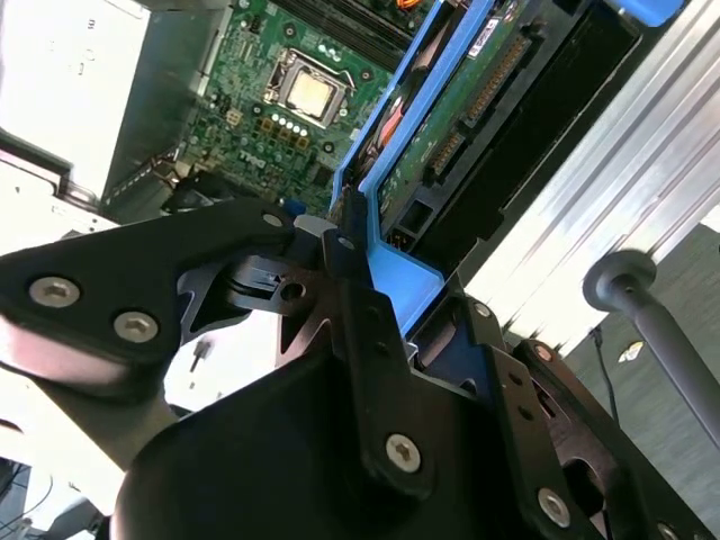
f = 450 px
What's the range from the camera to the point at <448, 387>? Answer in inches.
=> Approximately 3.6 in
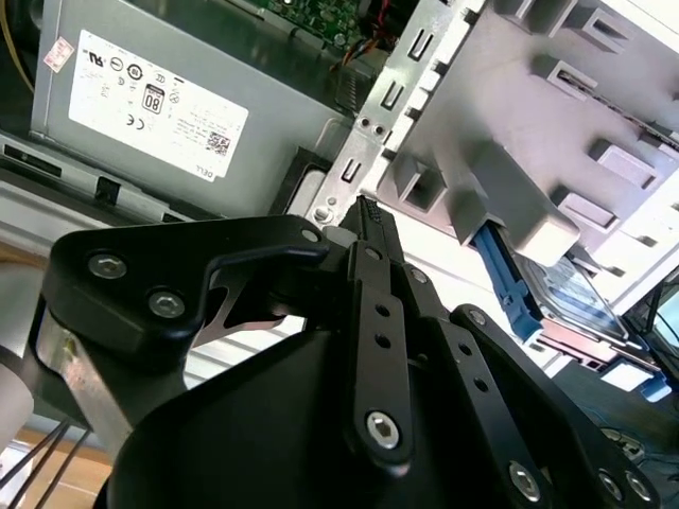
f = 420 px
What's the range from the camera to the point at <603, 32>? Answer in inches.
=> Approximately 11.4 in
